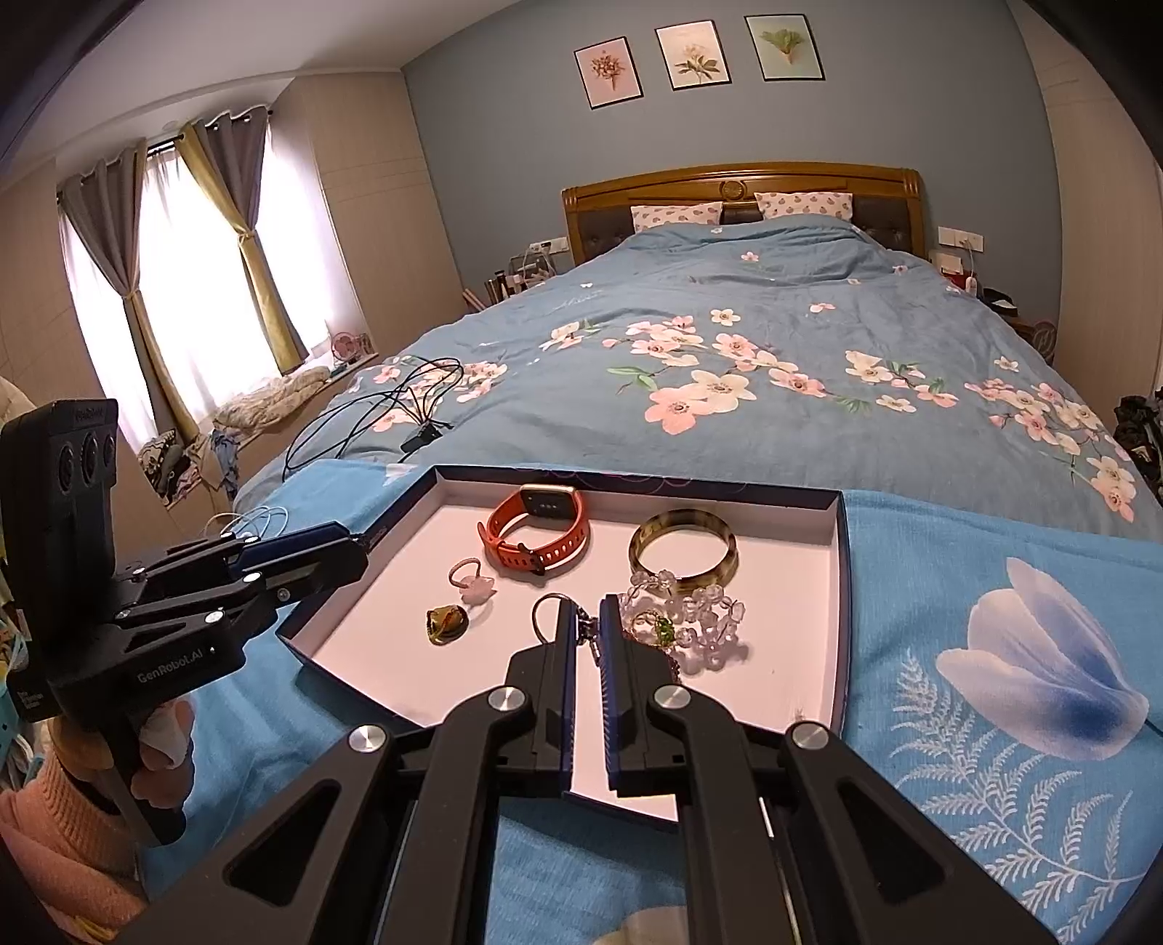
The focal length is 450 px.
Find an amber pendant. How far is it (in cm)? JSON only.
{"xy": [445, 621], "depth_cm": 23.8}
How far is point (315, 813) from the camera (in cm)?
4.9
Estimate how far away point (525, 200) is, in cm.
213.8
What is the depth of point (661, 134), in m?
1.602
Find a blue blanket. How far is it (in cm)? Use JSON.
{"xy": [927, 706], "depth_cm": 13.9}
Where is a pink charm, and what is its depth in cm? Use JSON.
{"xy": [478, 589], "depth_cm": 25.9}
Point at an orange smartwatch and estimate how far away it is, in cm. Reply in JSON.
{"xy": [559, 503], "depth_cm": 29.3}
